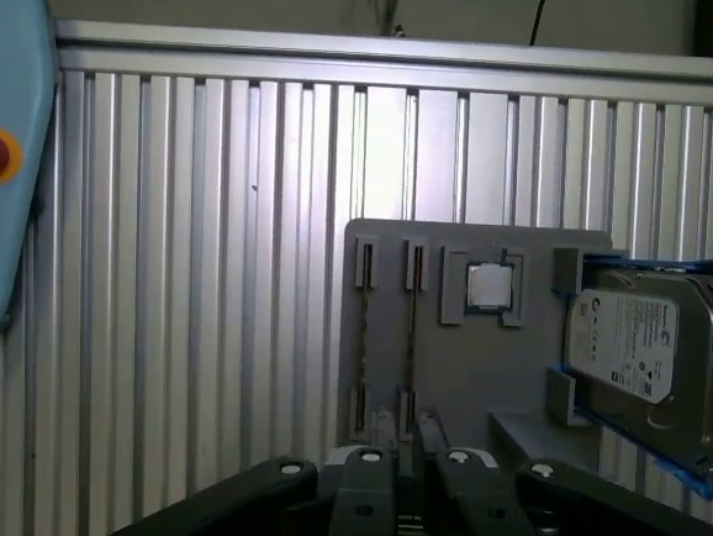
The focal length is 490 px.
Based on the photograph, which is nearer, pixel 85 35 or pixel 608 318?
pixel 608 318

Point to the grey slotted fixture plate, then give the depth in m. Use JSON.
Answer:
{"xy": [468, 389], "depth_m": 0.368}

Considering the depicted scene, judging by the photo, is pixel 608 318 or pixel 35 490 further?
pixel 35 490

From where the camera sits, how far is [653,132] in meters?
0.37

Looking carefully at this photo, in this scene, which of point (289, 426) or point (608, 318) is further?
point (289, 426)

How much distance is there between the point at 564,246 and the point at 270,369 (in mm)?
240

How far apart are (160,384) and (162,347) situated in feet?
0.09

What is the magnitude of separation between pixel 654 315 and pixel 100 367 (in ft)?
1.23

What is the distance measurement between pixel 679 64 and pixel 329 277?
0.32m

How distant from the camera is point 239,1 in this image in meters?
1.02

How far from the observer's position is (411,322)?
35.9 centimetres

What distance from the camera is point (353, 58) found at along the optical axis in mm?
367

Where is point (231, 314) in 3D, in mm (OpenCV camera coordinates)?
(-94, 35, 368)

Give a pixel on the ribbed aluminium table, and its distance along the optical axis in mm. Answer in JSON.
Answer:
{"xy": [222, 278], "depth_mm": 368}

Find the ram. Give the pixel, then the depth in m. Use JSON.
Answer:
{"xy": [412, 326], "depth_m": 0.359}

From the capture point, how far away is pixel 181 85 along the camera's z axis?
1.183 ft

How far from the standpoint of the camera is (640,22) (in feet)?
3.30

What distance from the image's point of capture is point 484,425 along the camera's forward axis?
36.9 centimetres

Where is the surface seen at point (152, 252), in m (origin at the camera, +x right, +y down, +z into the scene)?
(-0.151, -0.011, 0.365)

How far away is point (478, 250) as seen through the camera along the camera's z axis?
0.36 metres

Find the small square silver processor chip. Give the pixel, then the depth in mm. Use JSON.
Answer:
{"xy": [491, 287], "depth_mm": 354}
